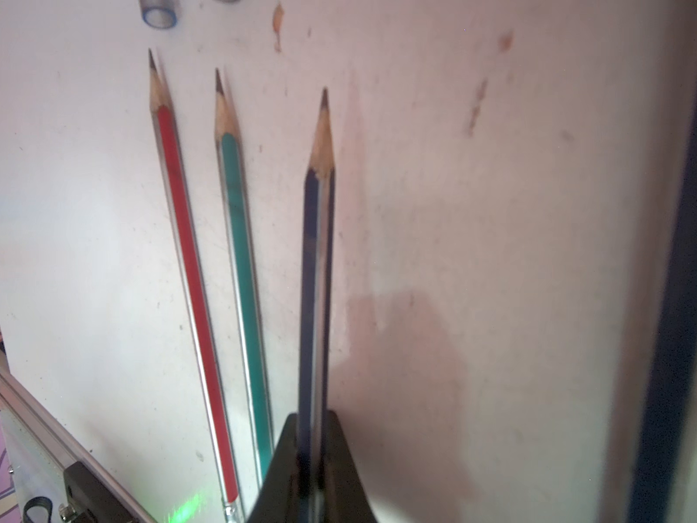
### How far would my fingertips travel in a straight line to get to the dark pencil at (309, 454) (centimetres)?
About 2.3cm.

